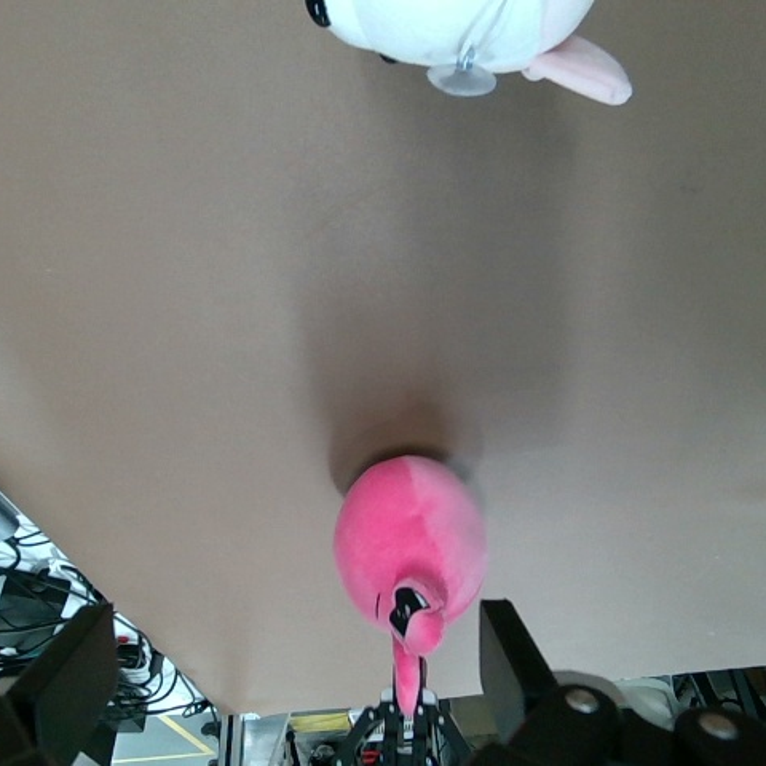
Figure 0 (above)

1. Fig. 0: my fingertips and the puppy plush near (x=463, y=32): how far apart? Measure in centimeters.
around 20.3 cm
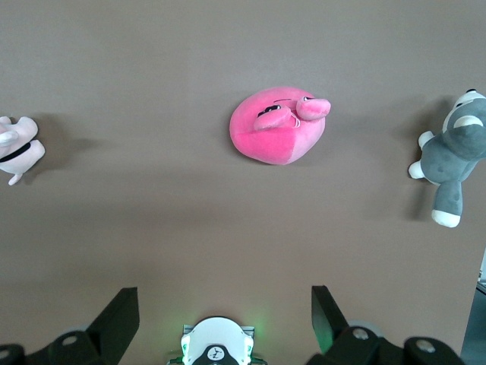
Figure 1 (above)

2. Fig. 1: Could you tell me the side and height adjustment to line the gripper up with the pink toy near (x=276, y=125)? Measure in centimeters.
right: 6.9 cm / up: 11.8 cm
